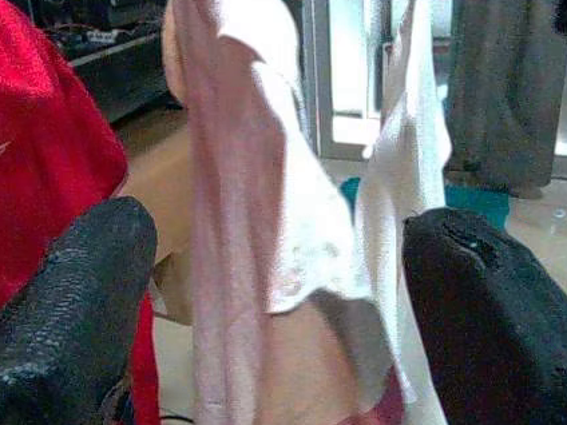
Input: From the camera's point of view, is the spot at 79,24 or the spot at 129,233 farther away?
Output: spot at 79,24
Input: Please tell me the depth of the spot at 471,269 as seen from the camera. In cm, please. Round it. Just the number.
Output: 8
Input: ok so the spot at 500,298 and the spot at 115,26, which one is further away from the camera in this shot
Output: spot at 115,26
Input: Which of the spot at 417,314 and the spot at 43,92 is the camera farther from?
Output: spot at 43,92
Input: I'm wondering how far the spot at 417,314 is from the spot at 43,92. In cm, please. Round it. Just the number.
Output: 19
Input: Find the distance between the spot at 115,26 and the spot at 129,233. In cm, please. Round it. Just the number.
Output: 93
